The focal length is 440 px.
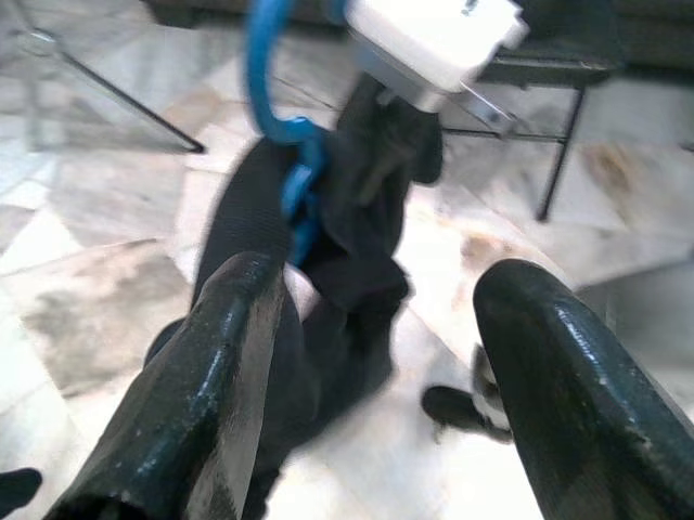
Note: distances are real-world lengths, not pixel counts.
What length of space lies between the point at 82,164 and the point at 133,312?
1.378 ft

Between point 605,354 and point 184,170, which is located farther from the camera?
point 184,170

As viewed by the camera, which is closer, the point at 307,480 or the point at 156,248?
the point at 307,480

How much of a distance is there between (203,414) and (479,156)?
3.492ft

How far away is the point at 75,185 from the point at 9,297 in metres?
0.282

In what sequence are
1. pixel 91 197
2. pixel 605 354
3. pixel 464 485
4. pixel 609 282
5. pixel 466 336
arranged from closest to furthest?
pixel 605 354
pixel 609 282
pixel 464 485
pixel 466 336
pixel 91 197

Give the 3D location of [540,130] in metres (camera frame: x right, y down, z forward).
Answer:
(0.481, -0.327, 1.070)

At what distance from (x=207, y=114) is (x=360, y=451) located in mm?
868

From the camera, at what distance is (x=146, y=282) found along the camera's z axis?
0.891 meters

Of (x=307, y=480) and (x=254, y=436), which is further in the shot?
(x=307, y=480)

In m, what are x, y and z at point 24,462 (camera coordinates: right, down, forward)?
(-0.559, 0.347, 0.743)

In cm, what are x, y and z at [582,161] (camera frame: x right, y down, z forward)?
(56.3, -23.8, 102.6)

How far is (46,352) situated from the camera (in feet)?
2.710

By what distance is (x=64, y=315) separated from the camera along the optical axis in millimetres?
859

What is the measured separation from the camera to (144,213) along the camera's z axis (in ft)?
3.150

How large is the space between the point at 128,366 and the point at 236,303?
86.5cm

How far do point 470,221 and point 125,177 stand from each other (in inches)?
31.42

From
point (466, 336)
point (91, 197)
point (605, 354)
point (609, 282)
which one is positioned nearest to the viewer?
point (605, 354)

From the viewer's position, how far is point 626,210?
0.967 meters

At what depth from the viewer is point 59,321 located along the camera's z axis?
853 mm

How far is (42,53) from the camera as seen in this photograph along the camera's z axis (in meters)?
0.794

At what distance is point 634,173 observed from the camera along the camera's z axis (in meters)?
1.011

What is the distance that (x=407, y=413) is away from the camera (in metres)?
0.775
